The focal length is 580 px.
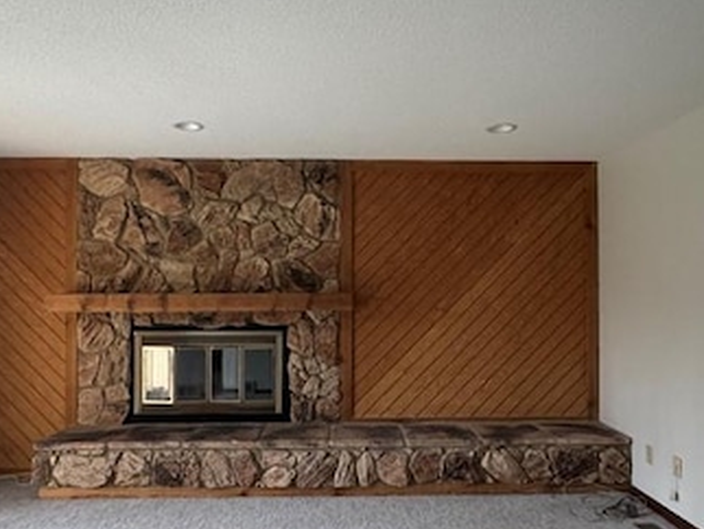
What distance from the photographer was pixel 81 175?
457 centimetres

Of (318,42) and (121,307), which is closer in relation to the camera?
(318,42)

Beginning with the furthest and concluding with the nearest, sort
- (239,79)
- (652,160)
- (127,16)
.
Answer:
1. (652,160)
2. (239,79)
3. (127,16)

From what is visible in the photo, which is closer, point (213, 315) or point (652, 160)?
point (652, 160)

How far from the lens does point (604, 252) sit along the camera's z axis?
4.46 meters

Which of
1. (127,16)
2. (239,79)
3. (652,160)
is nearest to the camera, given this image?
(127,16)

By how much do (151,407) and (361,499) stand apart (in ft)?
5.93

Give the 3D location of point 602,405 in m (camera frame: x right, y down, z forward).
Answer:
(1.97, 1.12, 4.44)

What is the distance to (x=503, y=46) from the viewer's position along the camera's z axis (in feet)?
8.12

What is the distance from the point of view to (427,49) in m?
2.50

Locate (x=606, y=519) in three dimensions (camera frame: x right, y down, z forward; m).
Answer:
(1.56, 1.57, 3.43)

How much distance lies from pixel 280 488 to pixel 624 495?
2336 millimetres

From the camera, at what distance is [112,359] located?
177 inches

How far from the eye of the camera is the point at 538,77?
283 centimetres

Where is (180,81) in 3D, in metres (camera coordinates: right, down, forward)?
(-0.84, -0.89, 2.91)

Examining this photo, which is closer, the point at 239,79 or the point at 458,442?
the point at 239,79

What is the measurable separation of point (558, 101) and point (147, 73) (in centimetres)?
214

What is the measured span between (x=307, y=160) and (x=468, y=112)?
1.61m

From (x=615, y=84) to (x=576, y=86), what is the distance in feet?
0.62

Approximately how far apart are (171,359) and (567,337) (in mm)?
3126

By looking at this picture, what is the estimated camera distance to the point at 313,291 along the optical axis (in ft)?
14.9

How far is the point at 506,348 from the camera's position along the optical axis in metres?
4.53

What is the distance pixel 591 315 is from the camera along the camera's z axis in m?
4.52
